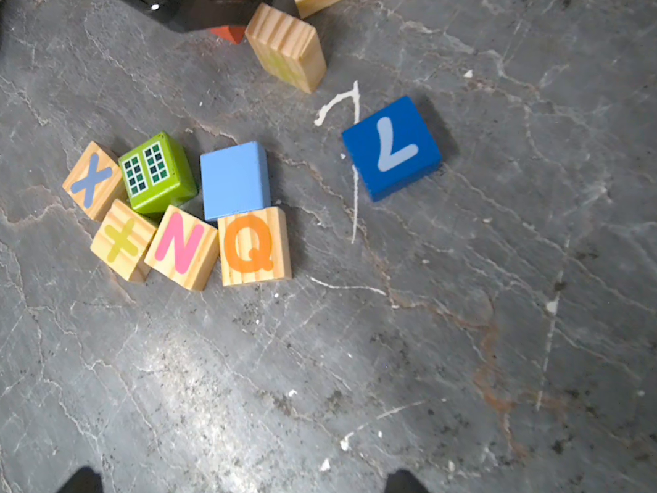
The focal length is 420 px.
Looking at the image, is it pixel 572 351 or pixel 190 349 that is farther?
pixel 190 349

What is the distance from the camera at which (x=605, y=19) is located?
0.607 feet

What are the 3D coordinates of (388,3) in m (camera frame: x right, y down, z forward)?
(0.025, -0.104, 0.200)

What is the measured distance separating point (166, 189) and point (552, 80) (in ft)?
0.547

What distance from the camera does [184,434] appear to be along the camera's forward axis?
0.619 ft

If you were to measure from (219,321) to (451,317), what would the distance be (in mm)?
102

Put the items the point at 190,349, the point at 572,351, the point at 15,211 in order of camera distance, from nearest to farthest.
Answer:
1. the point at 572,351
2. the point at 190,349
3. the point at 15,211

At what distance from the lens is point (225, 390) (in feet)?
0.618

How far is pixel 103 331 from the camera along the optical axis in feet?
0.662

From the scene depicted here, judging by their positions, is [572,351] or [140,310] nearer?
[572,351]

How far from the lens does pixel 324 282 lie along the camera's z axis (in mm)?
188

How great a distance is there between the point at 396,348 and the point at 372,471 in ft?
0.156

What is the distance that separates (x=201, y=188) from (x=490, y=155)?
0.129 metres

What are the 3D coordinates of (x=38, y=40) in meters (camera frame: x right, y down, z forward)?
(-0.185, -0.123, 0.235)

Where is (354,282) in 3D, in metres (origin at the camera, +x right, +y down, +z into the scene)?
(0.009, 0.015, 0.186)

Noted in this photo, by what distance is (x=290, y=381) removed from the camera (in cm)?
18.5

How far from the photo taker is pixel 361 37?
20.0 centimetres

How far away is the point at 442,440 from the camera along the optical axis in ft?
0.569

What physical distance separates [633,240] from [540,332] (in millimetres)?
44

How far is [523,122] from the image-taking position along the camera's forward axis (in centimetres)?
18.5

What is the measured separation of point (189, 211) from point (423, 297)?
115mm

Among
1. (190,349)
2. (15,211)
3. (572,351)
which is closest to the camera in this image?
(572,351)

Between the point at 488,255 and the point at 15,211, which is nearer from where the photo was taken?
the point at 488,255
